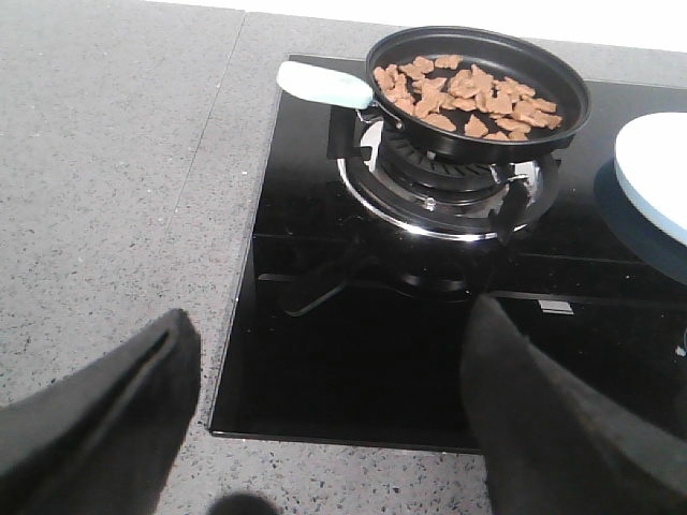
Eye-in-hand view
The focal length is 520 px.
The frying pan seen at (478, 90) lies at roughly 0.397 m from the camera.
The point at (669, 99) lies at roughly 0.567 m from the camera.
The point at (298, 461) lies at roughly 0.277 m from the camera.
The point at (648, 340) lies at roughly 0.344 m from the camera.
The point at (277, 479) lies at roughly 0.271 m from the camera.
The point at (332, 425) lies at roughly 0.290 m from the camera.
